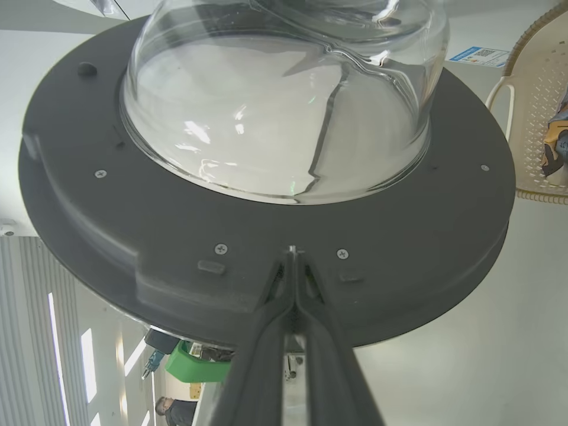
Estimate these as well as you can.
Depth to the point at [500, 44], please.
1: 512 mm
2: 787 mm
1: 512 mm
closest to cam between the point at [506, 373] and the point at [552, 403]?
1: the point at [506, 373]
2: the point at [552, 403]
2: the point at [552, 403]
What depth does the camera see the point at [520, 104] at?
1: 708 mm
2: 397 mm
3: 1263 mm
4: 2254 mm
2: 397 mm
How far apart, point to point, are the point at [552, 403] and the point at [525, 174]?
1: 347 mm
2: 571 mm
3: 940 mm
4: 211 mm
1: 347 mm
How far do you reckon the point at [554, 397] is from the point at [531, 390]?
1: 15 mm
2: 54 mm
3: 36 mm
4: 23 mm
3: 36 mm
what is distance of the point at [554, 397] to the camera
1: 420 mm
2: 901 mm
1: 420 mm
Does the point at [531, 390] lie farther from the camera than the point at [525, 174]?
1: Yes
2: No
1: Yes
